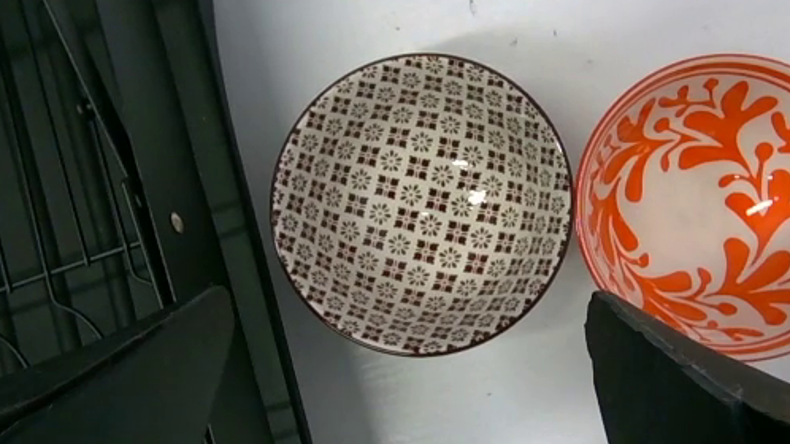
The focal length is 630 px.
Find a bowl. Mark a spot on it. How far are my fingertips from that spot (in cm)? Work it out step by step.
Where the fingertips would meet: pixel (404, 305), depth ≈ 14.9 cm
Bowl: pixel (422, 199), depth ≈ 26.9 cm
Ahead = object depth − fingertip depth = 26.9 − 14.9 = 12.0 cm
Right of the fingertips ≈ 0.4 cm
Down from the fingertips ≈ -3.1 cm
Distance = √(ahead² + right² + down²) = √(12.0² + 0.4² + (-3.1)²) = 12.4 cm
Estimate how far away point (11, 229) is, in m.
0.289
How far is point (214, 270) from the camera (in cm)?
23.8
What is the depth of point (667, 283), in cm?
27.1
